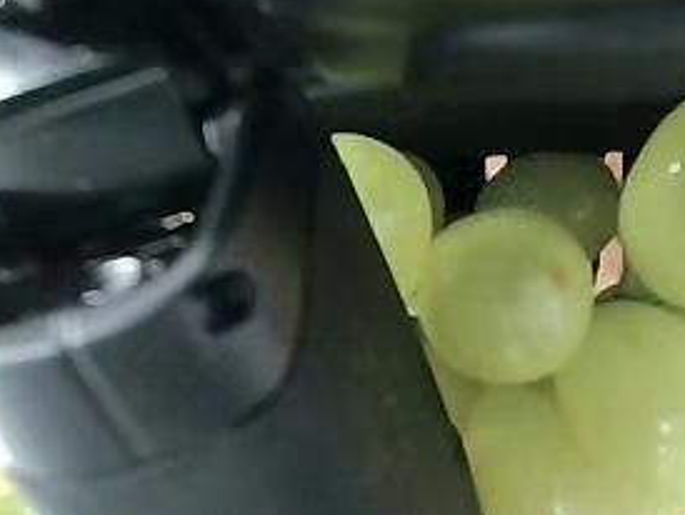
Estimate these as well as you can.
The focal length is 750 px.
the spot at pixel 58,66 distance to camera - 2.2 inches
nearest to cam (the spot at pixel 663,183|the spot at pixel 308,393) - The spot at pixel 308,393
3D dist the spot at pixel 188,446 to the spot at pixel 521,193 - 2.4 inches
the spot at pixel 641,223 vs the spot at pixel 188,446 farther - The spot at pixel 641,223
